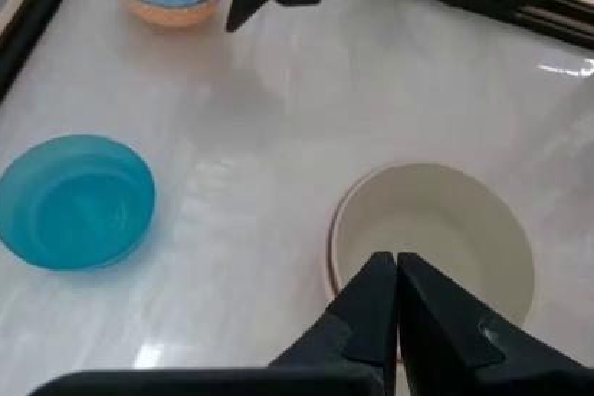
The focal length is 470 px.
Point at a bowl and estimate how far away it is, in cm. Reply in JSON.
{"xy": [75, 195], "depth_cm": 41.5}
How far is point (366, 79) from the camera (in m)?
0.564
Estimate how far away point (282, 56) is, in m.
0.548
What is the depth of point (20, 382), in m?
0.355
